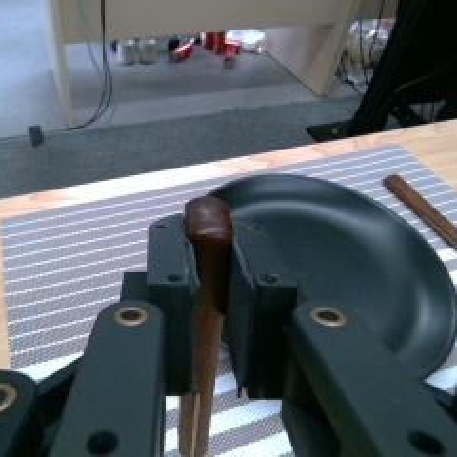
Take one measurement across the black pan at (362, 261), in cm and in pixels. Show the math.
Real size ≈ 20.0 cm
Opposite edges: (246, 179), (456, 333)
Apparent size = √((456 - 246)² + (333 - 179)²) = 260 px
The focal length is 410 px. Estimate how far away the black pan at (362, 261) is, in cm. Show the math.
Distance = focal length · real size / apparent size = 410 · 20.0 / 260 = 31.5 cm
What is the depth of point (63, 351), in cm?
28.8
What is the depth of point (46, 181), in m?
1.447
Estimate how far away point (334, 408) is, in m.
0.057
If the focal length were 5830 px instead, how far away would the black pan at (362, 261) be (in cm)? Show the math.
Distance = focal length · real size / apparent size = 5830 · 20.0 / 260 = 448.5 cm
